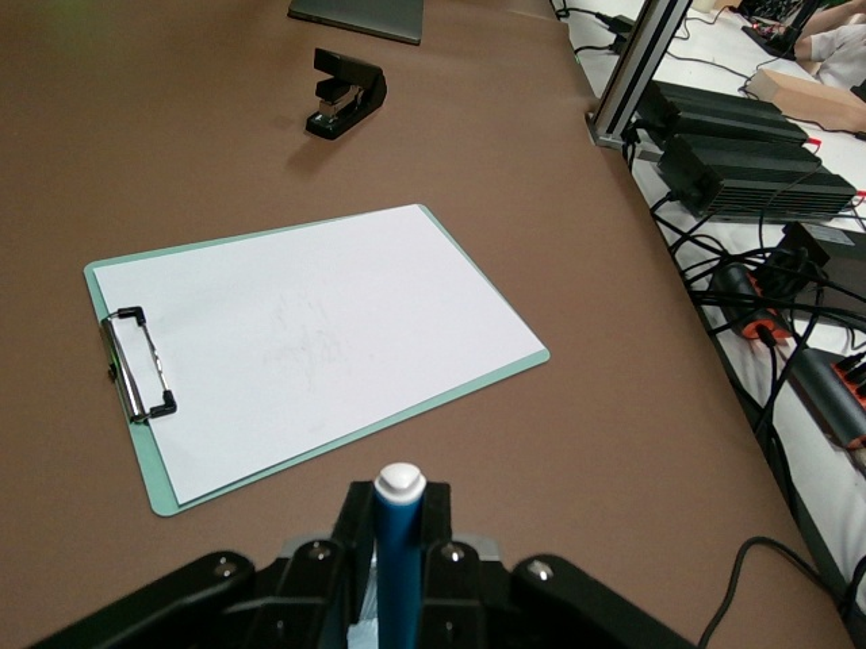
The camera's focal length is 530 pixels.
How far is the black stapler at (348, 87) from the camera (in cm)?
57.2
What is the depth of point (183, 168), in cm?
50.4
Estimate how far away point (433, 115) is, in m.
0.697
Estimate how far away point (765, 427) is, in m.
0.455
